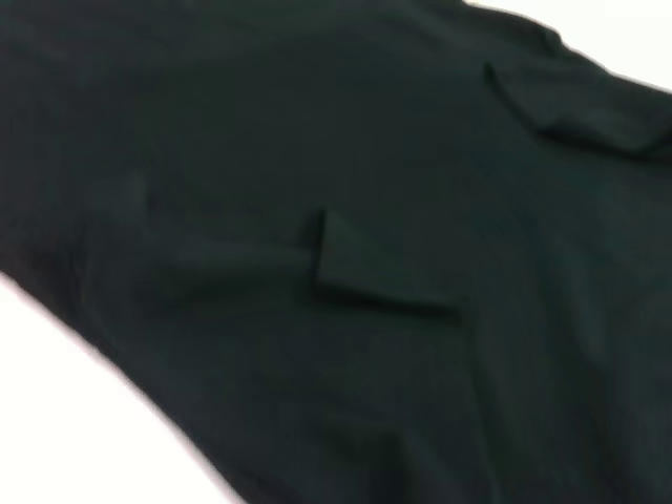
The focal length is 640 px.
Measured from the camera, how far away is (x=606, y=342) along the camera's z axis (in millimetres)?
292

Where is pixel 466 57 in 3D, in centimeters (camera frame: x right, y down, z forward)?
(11.0, -15.9, 51.6)

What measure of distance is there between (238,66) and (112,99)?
0.318 feet

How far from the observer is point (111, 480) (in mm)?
220

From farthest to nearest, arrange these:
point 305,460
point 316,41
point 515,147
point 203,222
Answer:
point 316,41 → point 515,147 → point 203,222 → point 305,460

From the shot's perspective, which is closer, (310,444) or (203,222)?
(310,444)

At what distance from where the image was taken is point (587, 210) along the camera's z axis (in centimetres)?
37.7

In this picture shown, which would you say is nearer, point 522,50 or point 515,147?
point 515,147

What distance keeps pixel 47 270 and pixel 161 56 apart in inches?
9.03

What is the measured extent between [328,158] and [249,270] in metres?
0.120

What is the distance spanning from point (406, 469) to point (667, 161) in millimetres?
308

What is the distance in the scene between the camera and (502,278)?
322 mm

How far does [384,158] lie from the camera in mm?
397

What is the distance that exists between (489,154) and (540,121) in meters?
0.056

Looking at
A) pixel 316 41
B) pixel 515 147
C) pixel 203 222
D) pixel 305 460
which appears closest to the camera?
pixel 305 460

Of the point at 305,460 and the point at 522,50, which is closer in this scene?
the point at 305,460

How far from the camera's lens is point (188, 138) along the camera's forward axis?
39.0 centimetres

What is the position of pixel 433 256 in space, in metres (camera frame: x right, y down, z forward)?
(0.054, 0.001, 0.330)

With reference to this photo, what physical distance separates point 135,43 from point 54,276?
24.9 centimetres

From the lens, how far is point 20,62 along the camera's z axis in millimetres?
436

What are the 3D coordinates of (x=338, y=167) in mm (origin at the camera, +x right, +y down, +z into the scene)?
(6, -53, 383)

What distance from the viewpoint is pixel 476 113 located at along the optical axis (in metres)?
0.448

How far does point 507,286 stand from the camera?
12.53 inches
